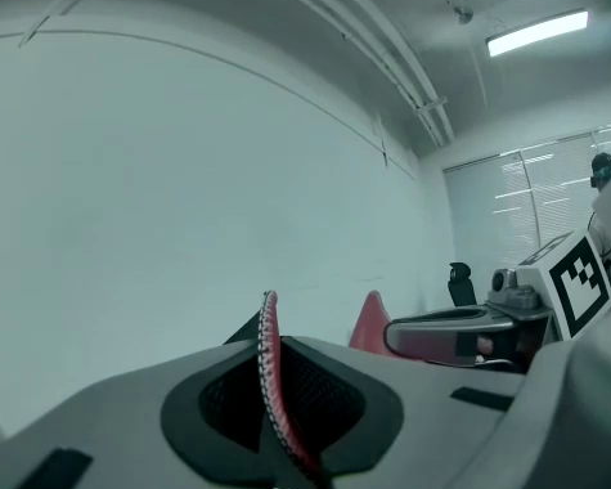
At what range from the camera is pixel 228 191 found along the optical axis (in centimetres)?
63.5

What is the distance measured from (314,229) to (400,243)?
1035 millimetres

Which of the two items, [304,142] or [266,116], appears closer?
[266,116]

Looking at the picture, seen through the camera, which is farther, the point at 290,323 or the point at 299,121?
the point at 299,121

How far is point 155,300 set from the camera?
0.441m

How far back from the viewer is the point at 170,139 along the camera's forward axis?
0.496 meters

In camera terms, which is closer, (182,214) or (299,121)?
(182,214)

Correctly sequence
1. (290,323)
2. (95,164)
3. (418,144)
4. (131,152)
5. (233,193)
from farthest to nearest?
1. (418,144)
2. (290,323)
3. (233,193)
4. (131,152)
5. (95,164)

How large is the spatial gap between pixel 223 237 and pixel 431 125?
2558mm

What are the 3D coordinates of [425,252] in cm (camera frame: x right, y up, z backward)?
(136.3, -9.1, -210.6)

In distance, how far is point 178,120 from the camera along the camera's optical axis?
1.682ft

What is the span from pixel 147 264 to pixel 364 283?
1.107m

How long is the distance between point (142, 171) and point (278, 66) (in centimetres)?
99.0

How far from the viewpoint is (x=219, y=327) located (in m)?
0.568

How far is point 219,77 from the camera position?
627 millimetres

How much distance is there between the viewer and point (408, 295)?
5.455 feet

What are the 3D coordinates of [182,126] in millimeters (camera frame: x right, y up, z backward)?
(-409, 415, -522)

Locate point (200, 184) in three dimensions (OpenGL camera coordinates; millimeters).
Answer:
(-342, 202, -563)

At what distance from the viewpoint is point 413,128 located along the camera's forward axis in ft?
8.055

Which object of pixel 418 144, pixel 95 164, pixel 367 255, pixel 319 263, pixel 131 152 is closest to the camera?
pixel 95 164

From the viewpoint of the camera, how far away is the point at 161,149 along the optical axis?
0.476 metres

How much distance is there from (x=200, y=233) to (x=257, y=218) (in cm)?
22.9

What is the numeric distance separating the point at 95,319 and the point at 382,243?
5.077ft
